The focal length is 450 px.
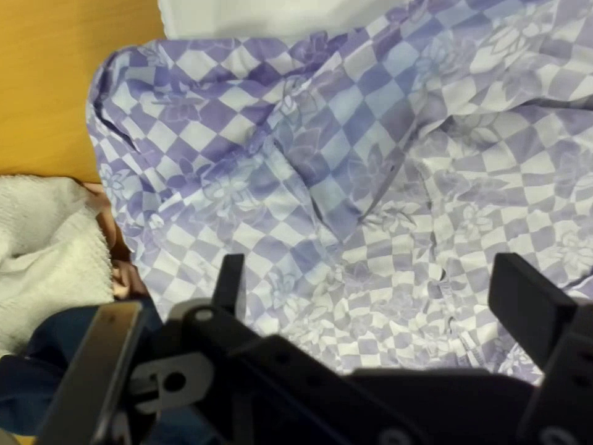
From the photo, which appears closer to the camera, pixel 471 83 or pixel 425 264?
pixel 471 83

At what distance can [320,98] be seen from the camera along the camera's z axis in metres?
0.22

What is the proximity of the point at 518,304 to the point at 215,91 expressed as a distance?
0.17 m

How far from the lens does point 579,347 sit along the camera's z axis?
0.09 meters

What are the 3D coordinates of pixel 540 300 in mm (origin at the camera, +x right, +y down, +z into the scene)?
(67, 21, 125)

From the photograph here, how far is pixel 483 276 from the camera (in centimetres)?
28.5

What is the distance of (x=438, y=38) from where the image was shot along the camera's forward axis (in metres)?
0.20

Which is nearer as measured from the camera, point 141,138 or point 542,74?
point 542,74

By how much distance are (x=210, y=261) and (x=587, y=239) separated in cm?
22.6

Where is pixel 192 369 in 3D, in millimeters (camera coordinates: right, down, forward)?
(-23, 32, 99)

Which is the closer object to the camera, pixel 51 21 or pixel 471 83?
pixel 471 83

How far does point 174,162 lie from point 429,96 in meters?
0.14

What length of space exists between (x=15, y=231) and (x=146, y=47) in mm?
239

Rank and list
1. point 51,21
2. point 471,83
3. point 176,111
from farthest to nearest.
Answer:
point 51,21 → point 176,111 → point 471,83

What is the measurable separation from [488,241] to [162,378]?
0.752 feet

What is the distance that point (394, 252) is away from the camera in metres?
0.27

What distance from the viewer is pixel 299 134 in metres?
0.22

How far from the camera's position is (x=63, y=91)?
0.39 m

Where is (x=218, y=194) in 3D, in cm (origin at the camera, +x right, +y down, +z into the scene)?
(-4.1, -1.4, 23.8)

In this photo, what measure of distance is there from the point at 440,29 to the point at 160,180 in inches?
6.53

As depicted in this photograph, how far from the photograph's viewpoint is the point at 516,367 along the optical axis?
1.055 feet

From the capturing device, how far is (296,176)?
225 millimetres

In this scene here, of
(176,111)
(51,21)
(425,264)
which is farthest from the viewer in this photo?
(51,21)
